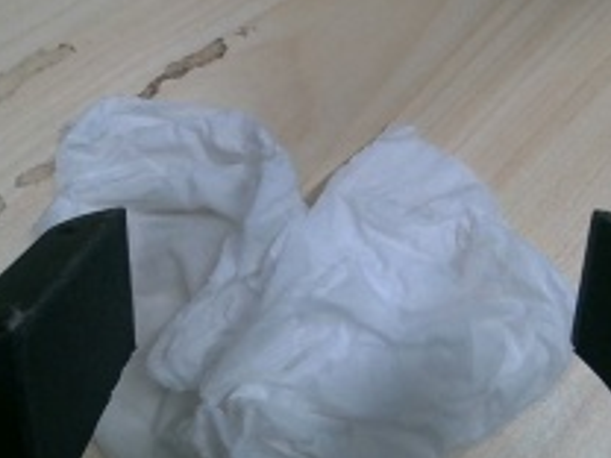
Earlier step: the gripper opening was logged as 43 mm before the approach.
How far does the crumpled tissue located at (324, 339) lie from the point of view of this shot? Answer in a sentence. Relative to the camera, the crumpled tissue located at (324, 339) sits at a depth of 12.6 cm.
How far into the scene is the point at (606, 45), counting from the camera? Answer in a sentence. The estimated depth of the point at (606, 45) from the camera is 17.6 cm.
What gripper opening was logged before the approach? 43 mm
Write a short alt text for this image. A gripper's dark jaws on either side of a crumpled white item on a wooden surface.
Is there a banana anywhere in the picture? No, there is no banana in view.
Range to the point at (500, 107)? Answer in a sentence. The photo places the point at (500, 107) at a depth of 16.4 cm.
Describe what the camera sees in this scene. A crumpled, thin white sheet of material lies on a pale wooden surface with visible grain and some brown marks. Dark gripper fingers come in from the left and right edges of the view.
